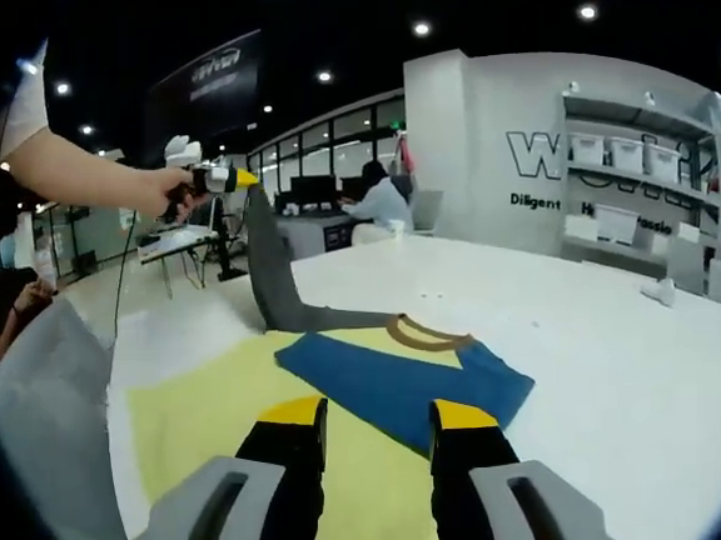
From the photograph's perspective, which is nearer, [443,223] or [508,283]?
[508,283]

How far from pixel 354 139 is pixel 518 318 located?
4.296 meters

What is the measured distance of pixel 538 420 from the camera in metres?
0.194

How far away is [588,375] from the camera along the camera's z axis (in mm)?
231

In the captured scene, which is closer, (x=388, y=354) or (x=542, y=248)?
(x=388, y=354)

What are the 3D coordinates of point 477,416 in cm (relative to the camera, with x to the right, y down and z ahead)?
(4.2, 5.4, 8.0)

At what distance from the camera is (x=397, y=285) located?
1.934 feet

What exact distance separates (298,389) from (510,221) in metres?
2.601

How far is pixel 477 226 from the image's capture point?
253.6 cm

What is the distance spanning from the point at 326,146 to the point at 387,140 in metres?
1.452

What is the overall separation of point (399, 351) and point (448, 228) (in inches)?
97.70

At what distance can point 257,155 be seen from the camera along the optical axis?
628.5 centimetres

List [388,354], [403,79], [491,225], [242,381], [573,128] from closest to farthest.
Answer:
[242,381] → [388,354] → [573,128] → [491,225] → [403,79]

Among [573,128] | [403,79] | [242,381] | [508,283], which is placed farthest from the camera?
[403,79]

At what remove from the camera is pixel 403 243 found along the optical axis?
41.11 inches

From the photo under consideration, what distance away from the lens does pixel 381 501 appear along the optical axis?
0.143 meters

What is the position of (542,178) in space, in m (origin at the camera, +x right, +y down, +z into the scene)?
(1.679, -0.884, 1.943)

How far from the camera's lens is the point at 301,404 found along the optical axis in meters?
0.096

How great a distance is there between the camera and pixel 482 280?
0.596 metres

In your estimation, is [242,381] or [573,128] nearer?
[242,381]

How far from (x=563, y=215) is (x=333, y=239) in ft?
6.381

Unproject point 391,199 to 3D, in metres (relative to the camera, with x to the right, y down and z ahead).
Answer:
(0.257, -0.604, 2.197)

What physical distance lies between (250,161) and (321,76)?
15.324 feet
